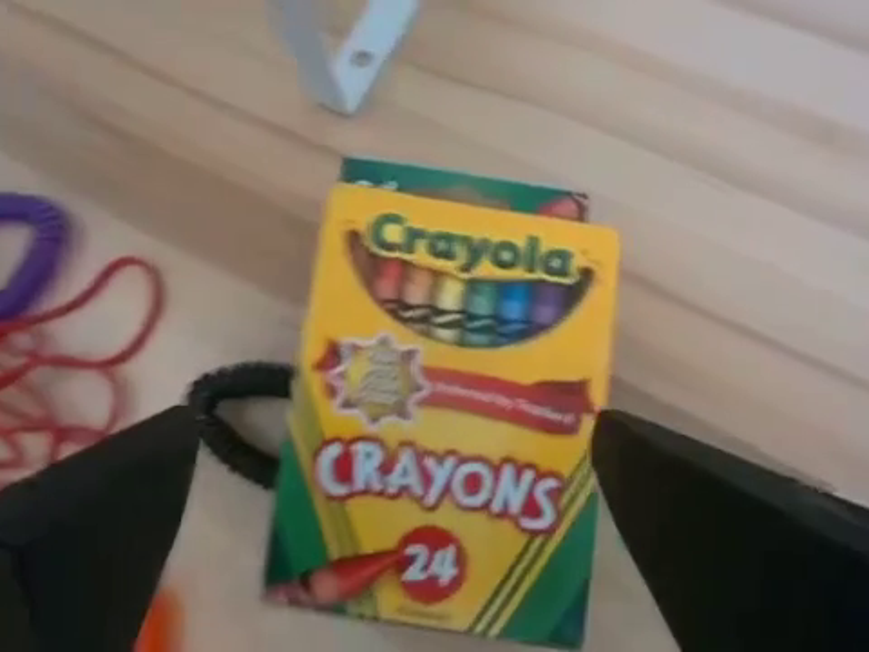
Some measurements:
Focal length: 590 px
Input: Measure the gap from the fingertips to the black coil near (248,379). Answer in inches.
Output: I estimate 2.8 inches.
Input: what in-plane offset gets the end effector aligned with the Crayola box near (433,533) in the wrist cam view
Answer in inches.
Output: I'd say 0.3 inches right and 1.1 inches down.
